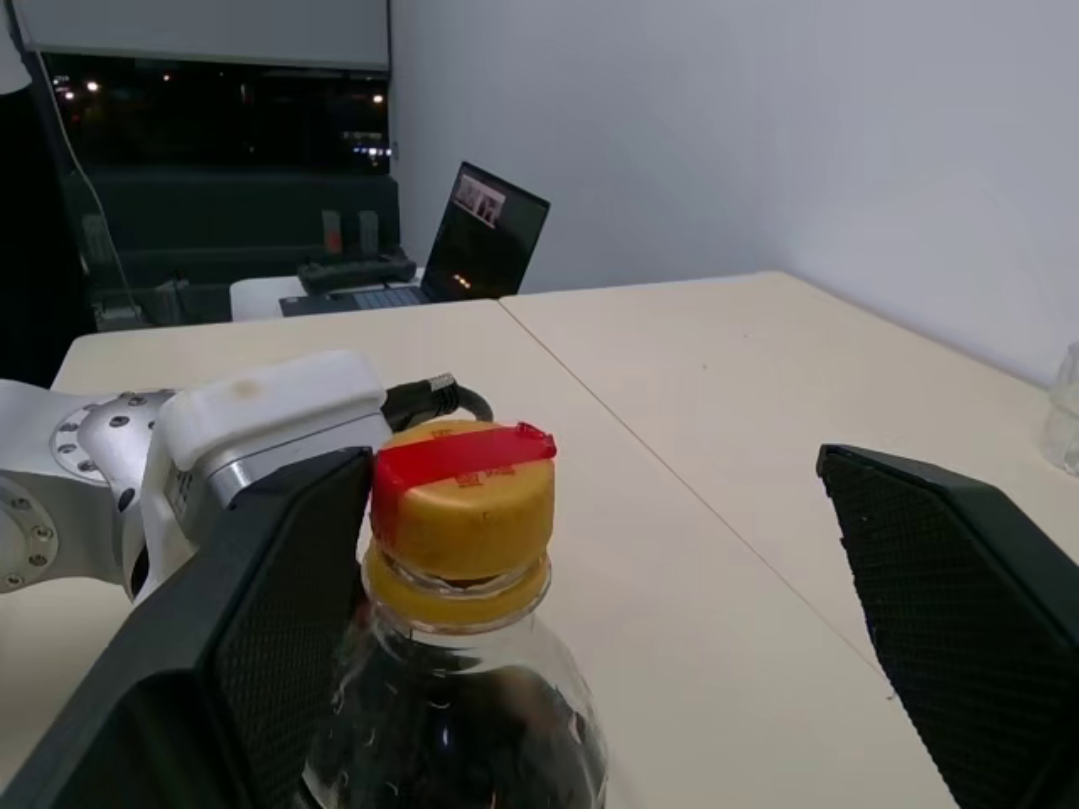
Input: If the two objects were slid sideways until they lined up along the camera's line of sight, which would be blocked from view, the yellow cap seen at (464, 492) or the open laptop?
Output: the open laptop
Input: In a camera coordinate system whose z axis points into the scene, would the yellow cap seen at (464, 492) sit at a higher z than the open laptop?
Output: no
